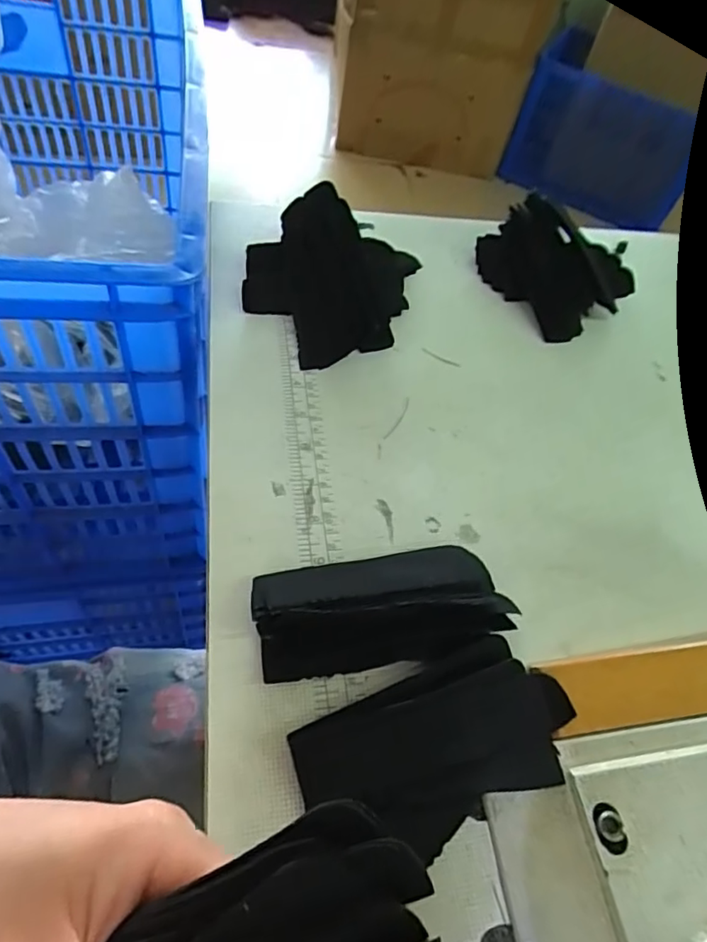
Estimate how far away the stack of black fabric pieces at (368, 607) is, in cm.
27.1
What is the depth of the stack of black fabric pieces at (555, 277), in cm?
46.4
